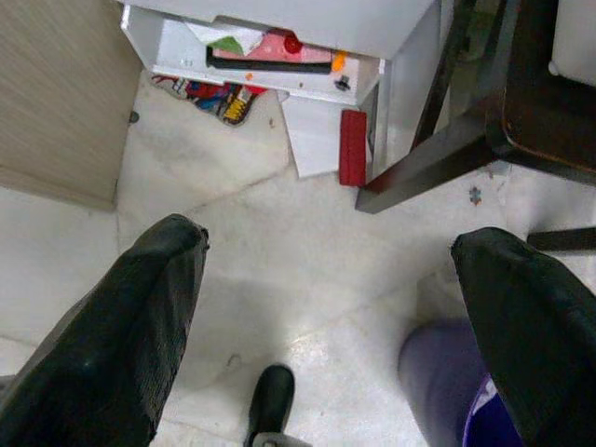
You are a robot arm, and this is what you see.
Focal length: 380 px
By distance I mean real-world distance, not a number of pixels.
Please determine how far apart the point at (327, 18) and the point at (432, 386) are. Tell me briefly.
=> Roughly 52.3 cm.
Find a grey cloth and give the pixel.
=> This photo doesn't show any grey cloth.
Range to the point at (78, 238)? Tell me briefly.
=> Roughly 66.0 cm.
Estimate the distance from the camera to the purple bin. Tell me briefly.
=> Roughly 45.7 cm.
Find the red bar and give the pixel.
=> (351, 160)
